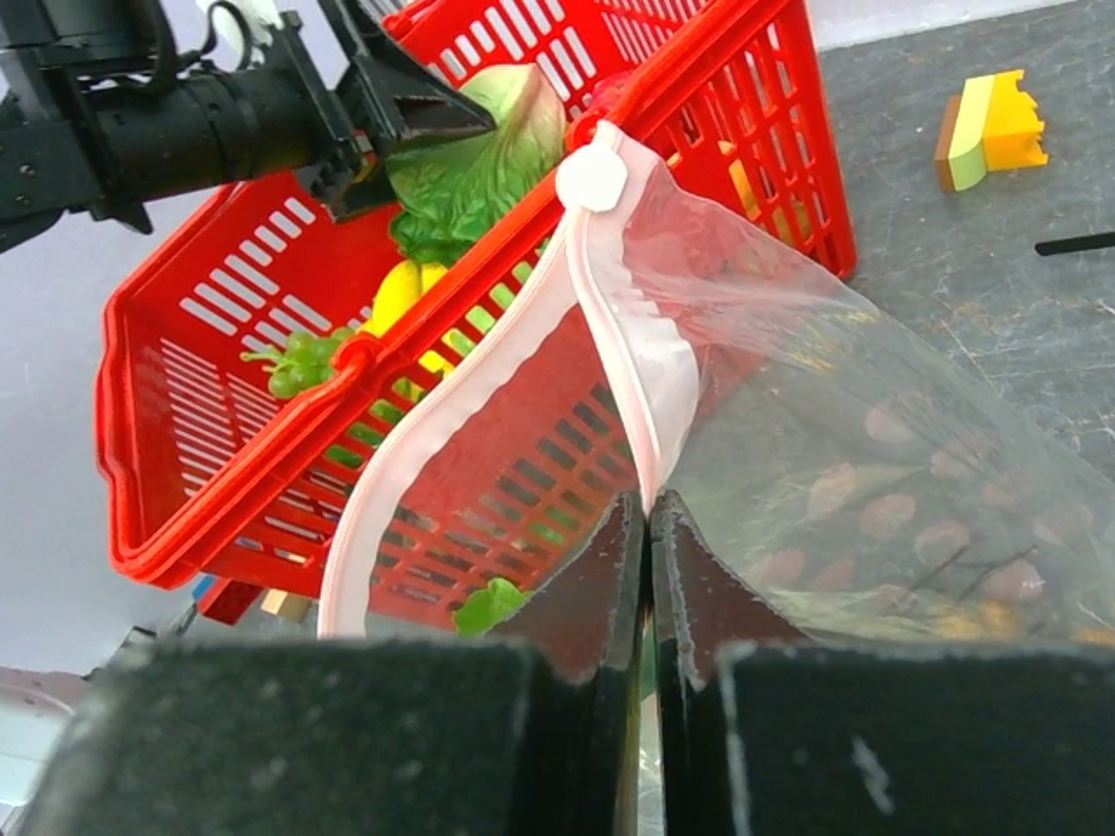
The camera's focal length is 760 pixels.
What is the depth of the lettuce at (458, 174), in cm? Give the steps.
Real size ≈ 14.9 cm
Edges: (393, 238), (550, 85)
Apparent size = √((550 - 393)² + (238 - 85)²) = 219 px
Distance from the camera = focal length · real size / apparent size = 760 · 14.9 / 219 = 51.7 cm
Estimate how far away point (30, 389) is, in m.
0.660
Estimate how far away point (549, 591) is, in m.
0.094
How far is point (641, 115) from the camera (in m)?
0.340
